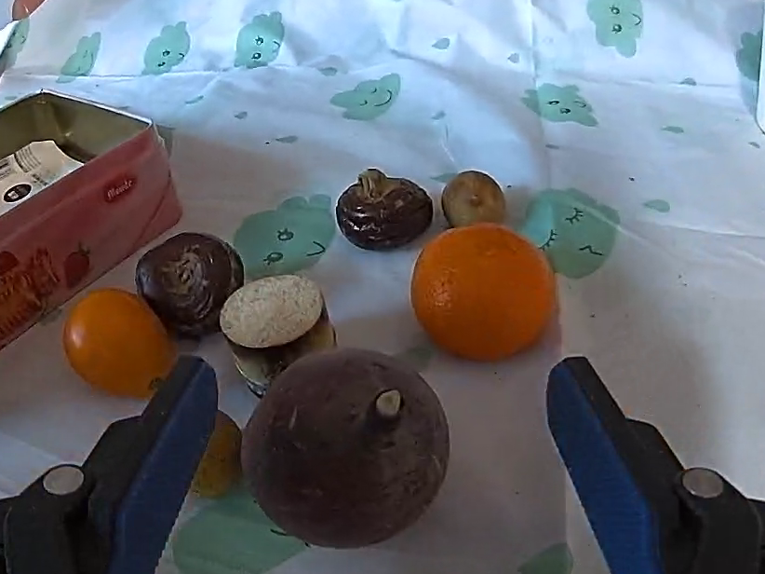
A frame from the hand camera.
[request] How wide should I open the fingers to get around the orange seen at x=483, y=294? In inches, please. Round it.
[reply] 2 in
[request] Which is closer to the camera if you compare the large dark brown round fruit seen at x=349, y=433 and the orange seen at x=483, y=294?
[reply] the large dark brown round fruit
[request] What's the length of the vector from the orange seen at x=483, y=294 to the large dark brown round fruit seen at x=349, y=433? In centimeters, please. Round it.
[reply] 7 cm
